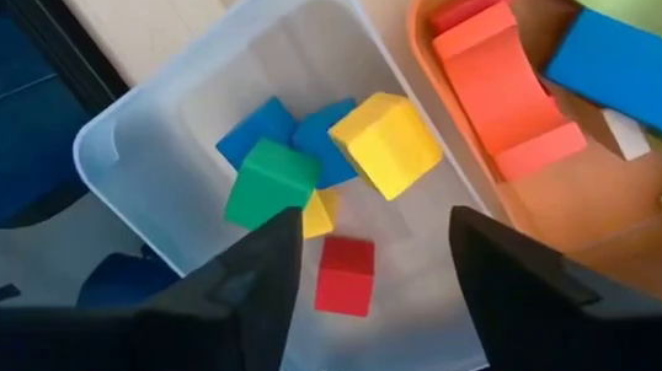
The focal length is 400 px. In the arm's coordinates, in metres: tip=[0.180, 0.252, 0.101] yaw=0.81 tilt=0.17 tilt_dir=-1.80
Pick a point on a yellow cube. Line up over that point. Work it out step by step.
Yellow cube: at (385, 146)
Where the gripper would land: (391, 155)
Offset right in the picture ≈ -0.002 m
Offset up in the picture ≈ 0.004 m
Picture right, in the arm's axes = (cos(yaw), sin(yaw)) = (cos(0.81), sin(0.81)) = (0.689, 0.724)
Picture up, in the arm's axes = (-sin(yaw), cos(yaw)) = (-0.724, 0.689)
Move = offset right * picture right + offset up * picture up = -0.002 * (0.689, 0.724) + 0.004 * (-0.724, 0.689) = (-0.004, 0.001) m
New position = tip + move = (0.180, 0.252) + (-0.004, 0.001) = (0.176, 0.253) m
Length of the move = sqrt((-0.004)^2 + 0.001^2) = 0.004 m
Lined up before the move (within 0.02 m)? 0.004 < 0.02, so yes
